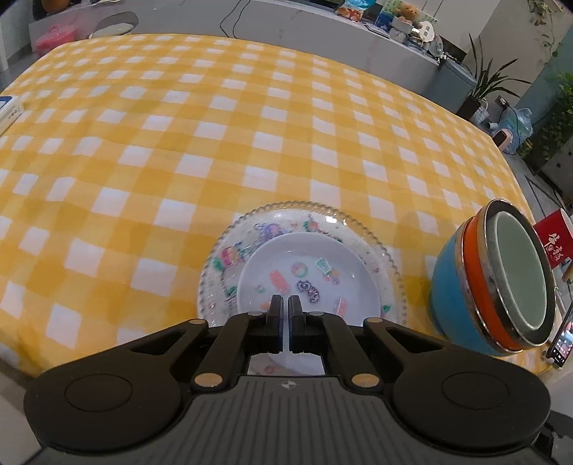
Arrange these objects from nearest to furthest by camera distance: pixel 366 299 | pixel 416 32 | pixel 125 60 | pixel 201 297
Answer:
pixel 201 297
pixel 366 299
pixel 125 60
pixel 416 32

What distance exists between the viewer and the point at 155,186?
206 mm

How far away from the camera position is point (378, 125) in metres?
0.346

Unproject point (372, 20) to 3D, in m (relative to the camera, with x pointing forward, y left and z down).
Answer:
(1.248, -0.555, -1.429)

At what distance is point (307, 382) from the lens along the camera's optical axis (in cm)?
5.9

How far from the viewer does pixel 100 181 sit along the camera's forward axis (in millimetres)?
193

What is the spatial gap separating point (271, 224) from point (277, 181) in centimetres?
6.2

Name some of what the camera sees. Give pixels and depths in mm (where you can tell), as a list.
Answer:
- small plate [308,283]: 187 mm
- clear glass plate [380,246]
- yellow checked tabletop [179,136]: 241 mm

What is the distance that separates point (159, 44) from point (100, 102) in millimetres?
208

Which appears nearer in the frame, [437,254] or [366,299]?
[366,299]

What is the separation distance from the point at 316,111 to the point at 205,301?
0.274 meters

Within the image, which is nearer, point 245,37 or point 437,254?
point 437,254

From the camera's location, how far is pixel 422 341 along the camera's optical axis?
7.7 centimetres

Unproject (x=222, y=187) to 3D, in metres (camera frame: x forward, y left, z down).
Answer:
(0.222, 0.056, -0.044)

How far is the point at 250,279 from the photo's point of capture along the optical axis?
0.576ft

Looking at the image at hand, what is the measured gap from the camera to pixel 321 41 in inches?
49.27

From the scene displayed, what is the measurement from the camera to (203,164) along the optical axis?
0.230 metres

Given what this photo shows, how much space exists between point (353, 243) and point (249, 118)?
0.600 feet
